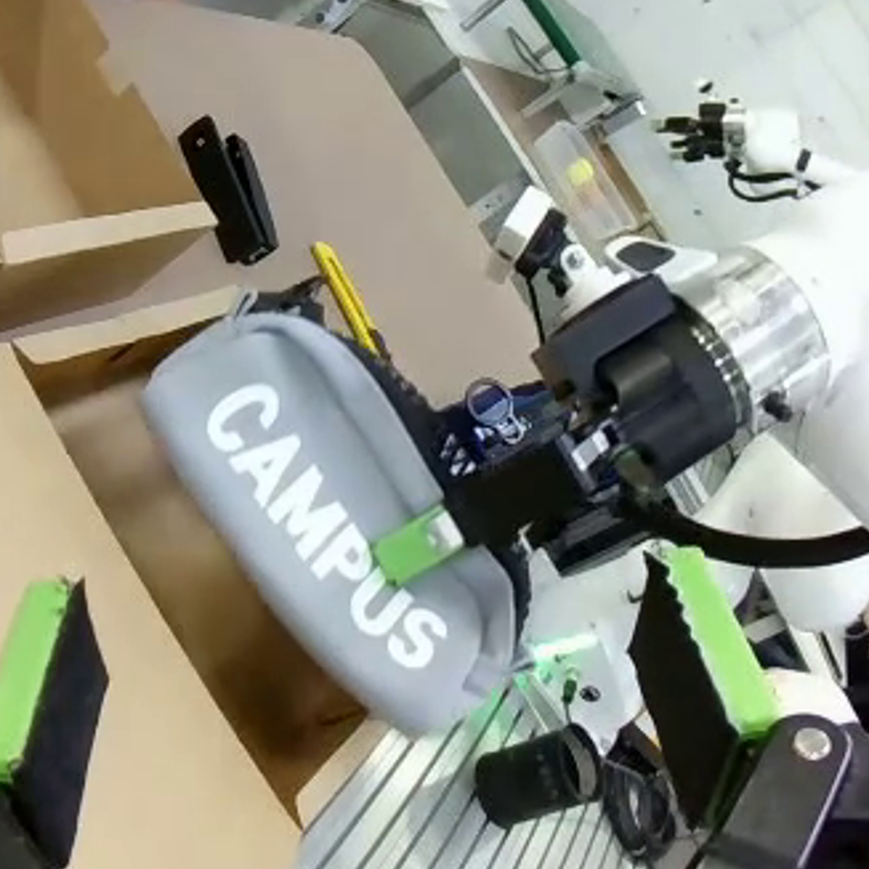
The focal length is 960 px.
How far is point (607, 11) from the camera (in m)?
3.382
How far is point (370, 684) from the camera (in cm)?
40.4
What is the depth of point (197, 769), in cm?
33.4
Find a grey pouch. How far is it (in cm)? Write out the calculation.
Position in the image: (283, 434)
Endpoints: (210, 331), (472, 709)
Size in the image = √((472 − 210)² + (709 − 331)²) = 460 px
True size ≈ 20.8 cm
Distance = focal length × true size ÷ size in the image = 960 × 20.8 ÷ 460 = 43.4 cm
